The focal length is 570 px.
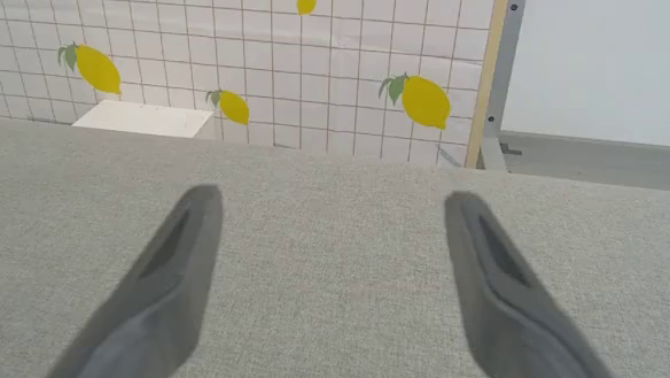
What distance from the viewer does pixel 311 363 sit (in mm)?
277

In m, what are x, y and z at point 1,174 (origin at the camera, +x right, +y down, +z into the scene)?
(-0.249, -0.011, 0.412)

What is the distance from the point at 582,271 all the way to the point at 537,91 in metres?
0.81

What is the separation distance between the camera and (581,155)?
114.1cm

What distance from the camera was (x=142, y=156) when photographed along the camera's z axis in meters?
0.45

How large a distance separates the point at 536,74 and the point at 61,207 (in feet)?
3.01

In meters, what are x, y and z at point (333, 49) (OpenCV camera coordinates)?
(-0.003, -0.229, 0.926)

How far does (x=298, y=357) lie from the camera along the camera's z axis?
27.9cm

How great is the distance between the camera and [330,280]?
0.33 metres

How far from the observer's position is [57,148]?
0.46 meters

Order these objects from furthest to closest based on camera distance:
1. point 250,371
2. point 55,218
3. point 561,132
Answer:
point 561,132, point 55,218, point 250,371

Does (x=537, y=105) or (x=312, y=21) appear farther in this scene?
(x=537, y=105)

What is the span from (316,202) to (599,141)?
90.0 centimetres

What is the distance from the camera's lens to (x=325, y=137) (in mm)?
1001

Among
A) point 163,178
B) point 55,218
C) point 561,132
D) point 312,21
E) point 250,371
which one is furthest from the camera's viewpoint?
point 561,132

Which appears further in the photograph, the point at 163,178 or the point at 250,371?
the point at 163,178

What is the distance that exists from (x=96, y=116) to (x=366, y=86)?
19.25 inches

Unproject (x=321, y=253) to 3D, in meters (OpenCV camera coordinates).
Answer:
(-0.008, 0.039, 0.347)

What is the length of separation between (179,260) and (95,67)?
104.9 cm

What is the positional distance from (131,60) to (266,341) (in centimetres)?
84.4

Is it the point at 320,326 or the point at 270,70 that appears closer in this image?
the point at 320,326

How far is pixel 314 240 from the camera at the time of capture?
0.36m

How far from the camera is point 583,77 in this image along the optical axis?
105.6cm
